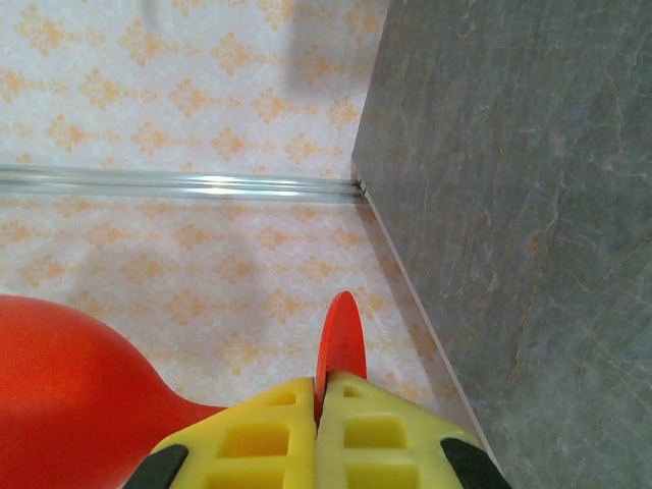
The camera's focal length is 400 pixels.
How much more remote from the camera is point (309,98) than point (545,217)?
349 mm more distance.
Looking at this photo, what's the depth of point (226,376)?
Its depth is about 454 mm.
I'd like to know the distance between point (191,384) and point (309,98).
They're about 462 mm apart.
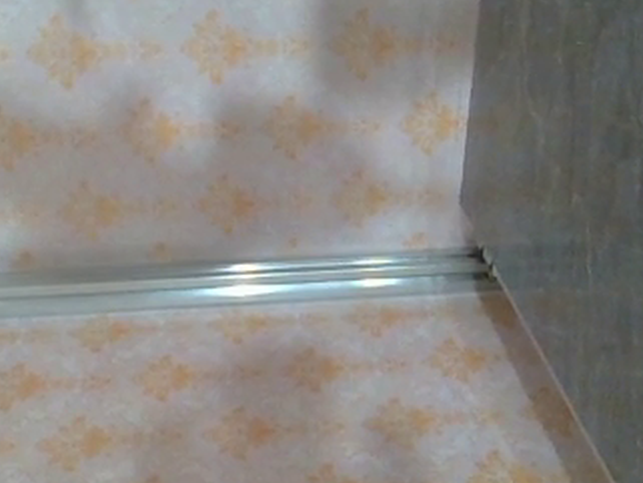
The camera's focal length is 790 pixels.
How much more remote from the camera is point (347,349) than point (205,433)?
93 mm more distance.
Looking at this photo, what's the depth of point (393,315)?
Its depth is about 732 mm.
I'd like to know the distance between point (205,433) and point (347,349).
They're about 154 mm apart.
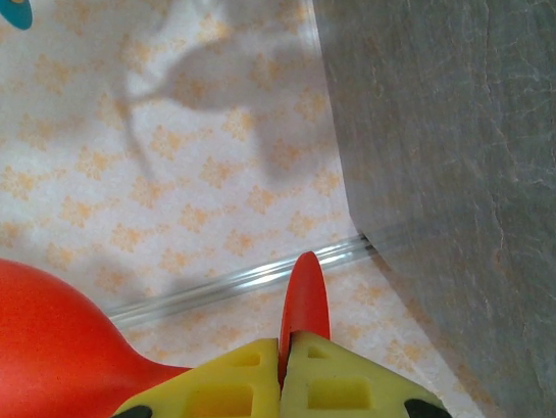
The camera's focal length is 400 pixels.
How much more remote from the camera is point (445,220) than point (360,375)?
308 mm more distance.
Looking at this photo, what's the depth of point (501,159)?
Its depth is about 269 mm.
I'd like to know the distance between point (360,375) and point (445,220).
They're about 341 mm apart.
